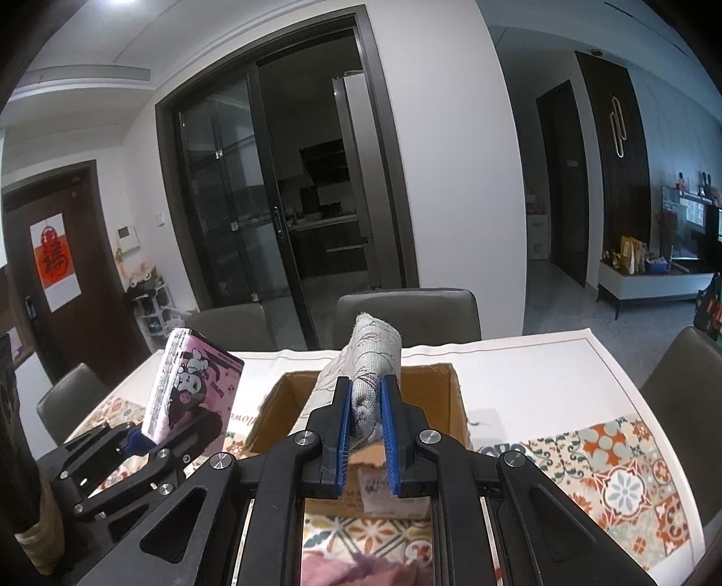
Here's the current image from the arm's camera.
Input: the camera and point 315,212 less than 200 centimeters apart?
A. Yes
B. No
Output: B
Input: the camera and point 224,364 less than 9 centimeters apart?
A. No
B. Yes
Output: A
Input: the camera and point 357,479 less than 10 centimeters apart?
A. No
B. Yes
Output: A
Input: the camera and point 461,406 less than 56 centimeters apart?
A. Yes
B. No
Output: A
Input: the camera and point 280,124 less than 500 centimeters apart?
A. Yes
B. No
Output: A
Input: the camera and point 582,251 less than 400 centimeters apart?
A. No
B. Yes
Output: B
